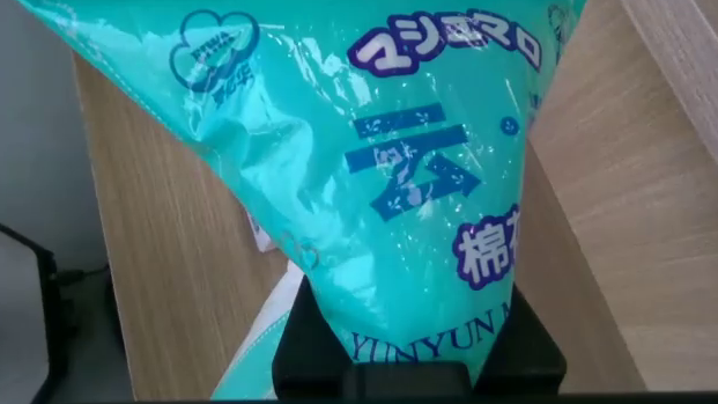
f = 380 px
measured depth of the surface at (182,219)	31.6 cm
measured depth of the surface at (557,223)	43.8 cm
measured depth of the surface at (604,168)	39.4 cm
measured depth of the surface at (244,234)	32.6 cm
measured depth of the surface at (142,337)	28.0 cm
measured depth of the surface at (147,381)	27.3 cm
